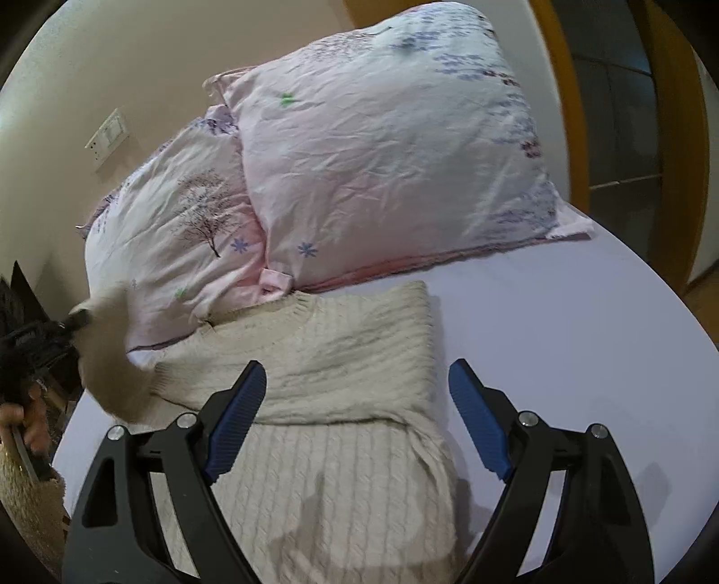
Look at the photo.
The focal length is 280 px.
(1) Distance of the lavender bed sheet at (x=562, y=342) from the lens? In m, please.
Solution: 0.199 meters
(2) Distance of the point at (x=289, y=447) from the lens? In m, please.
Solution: 0.205 meters
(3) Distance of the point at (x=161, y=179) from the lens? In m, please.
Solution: 0.347 meters
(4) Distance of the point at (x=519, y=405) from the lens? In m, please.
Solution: 0.176 meters
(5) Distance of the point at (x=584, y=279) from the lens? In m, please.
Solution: 0.238 meters
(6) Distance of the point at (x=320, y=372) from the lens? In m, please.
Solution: 0.261 meters
